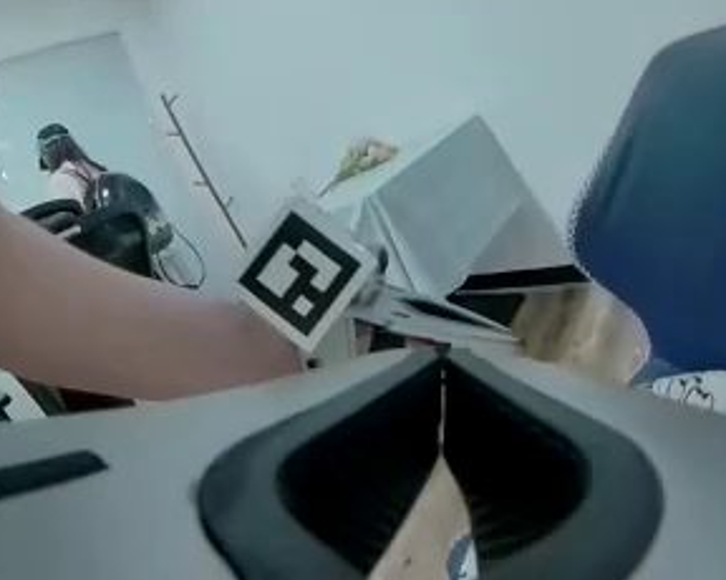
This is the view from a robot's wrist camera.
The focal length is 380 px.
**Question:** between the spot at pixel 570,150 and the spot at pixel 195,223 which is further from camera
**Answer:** spot at pixel 195,223

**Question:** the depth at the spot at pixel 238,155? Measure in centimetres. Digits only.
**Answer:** 238.6

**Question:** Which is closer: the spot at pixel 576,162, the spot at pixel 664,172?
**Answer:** spot at pixel 664,172

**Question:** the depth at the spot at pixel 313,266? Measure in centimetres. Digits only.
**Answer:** 21.4

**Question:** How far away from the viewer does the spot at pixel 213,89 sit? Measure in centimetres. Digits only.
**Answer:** 217.5

